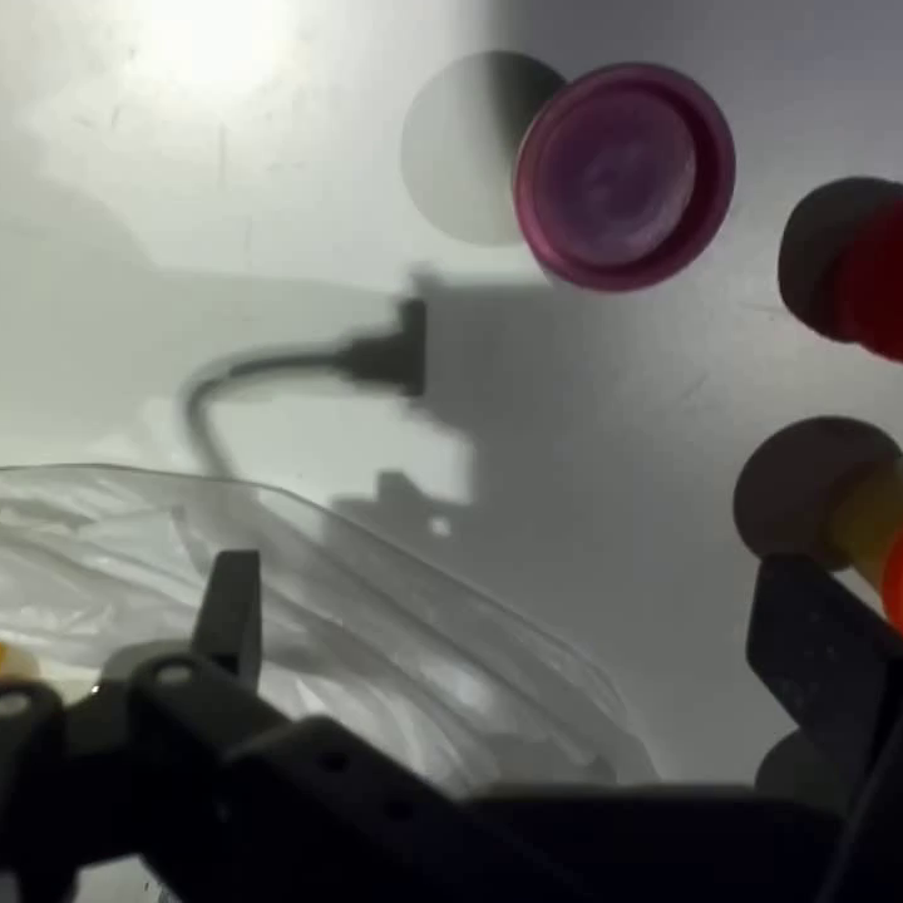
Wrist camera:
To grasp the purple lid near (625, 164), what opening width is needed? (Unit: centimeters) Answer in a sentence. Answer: The width of the purple lid near (625, 164) is 4.9 centimeters.
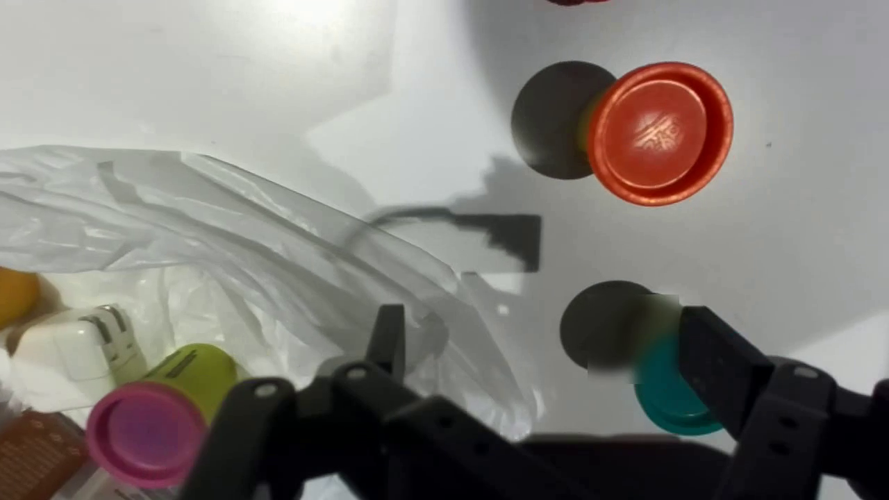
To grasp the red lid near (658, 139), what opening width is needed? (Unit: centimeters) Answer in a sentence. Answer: The width of the red lid near (658, 139) is 5.0 centimeters.
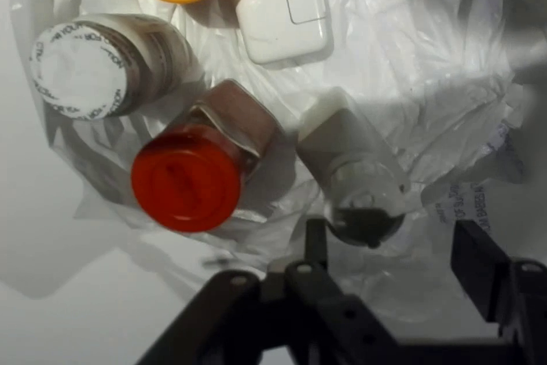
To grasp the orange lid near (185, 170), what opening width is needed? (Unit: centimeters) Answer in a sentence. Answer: The width of the orange lid near (185, 170) is 4.3 centimeters.
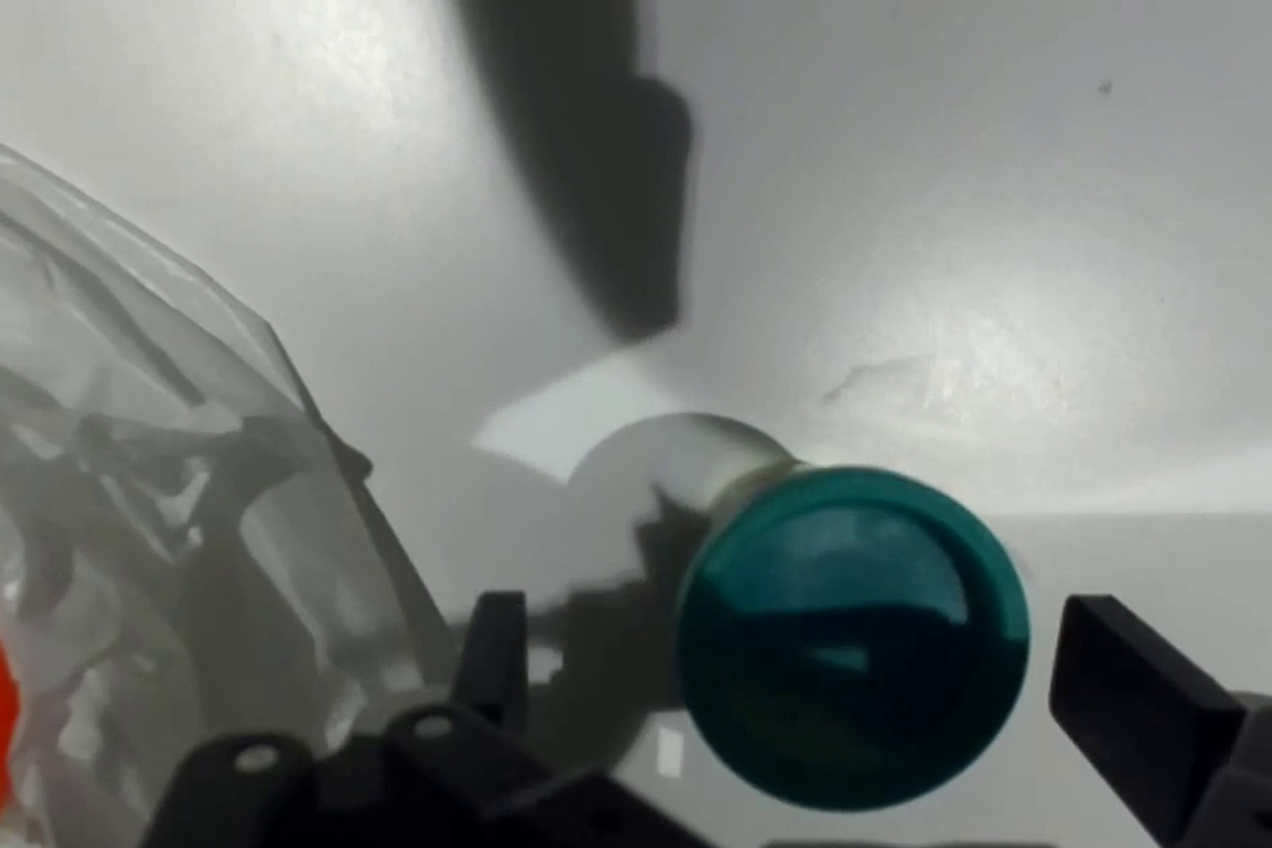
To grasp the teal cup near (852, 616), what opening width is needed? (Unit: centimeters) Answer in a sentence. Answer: The width of the teal cup near (852, 616) is 5.0 centimeters.
